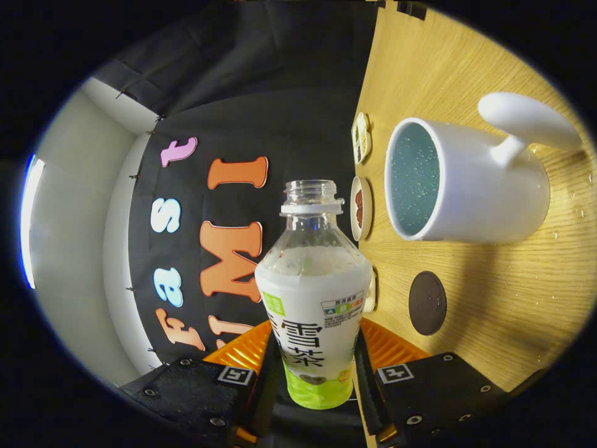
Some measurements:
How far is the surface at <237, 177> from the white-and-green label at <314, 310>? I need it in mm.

Straight line: 867 mm.

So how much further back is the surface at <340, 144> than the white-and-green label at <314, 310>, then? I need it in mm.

About 737 mm further away.

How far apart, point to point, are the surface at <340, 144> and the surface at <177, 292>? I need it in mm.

About 1106 mm.

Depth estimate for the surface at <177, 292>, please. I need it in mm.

Somewhere near 826 mm.

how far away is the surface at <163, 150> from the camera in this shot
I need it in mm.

Roughly 1019 mm.

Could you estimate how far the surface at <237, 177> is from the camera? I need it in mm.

Roughly 853 mm from the viewpoint.

